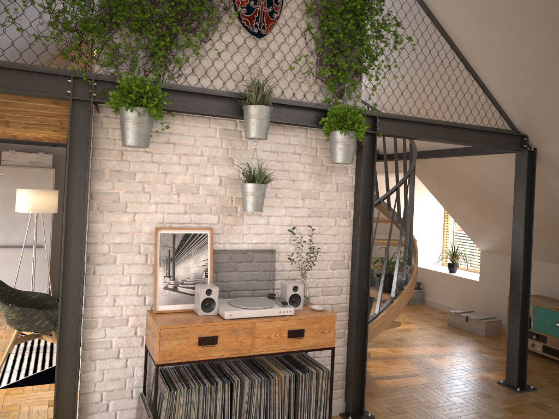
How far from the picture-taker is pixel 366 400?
4.32m

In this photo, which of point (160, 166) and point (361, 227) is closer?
point (160, 166)

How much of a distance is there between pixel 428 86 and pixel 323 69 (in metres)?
1.75

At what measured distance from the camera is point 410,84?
532cm

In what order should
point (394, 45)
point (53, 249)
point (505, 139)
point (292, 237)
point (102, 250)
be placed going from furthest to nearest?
point (53, 249) > point (505, 139) > point (394, 45) > point (292, 237) > point (102, 250)

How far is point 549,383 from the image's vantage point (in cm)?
496

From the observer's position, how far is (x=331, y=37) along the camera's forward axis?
3864mm

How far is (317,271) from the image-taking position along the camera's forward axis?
392 cm

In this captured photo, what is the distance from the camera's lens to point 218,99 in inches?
139

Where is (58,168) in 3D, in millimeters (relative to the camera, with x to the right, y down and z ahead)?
(-3395, -318, 7436)

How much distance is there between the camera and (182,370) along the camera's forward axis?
3.33 metres

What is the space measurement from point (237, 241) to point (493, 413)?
2720 mm

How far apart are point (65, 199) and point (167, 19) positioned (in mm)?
1391

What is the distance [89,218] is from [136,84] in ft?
3.10

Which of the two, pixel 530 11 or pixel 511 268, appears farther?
pixel 511 268

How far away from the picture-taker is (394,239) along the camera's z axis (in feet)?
18.4

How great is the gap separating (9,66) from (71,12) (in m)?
0.52

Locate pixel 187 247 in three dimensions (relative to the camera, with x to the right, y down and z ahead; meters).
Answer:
(-0.65, 0.42, 3.42)

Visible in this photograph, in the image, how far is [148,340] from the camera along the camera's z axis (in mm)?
3236

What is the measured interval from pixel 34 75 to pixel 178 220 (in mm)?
1307

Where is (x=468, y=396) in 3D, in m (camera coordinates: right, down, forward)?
(1.76, 1.94, 4.51)

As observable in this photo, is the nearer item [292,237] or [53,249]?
[292,237]

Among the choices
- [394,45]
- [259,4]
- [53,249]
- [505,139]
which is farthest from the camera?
[53,249]
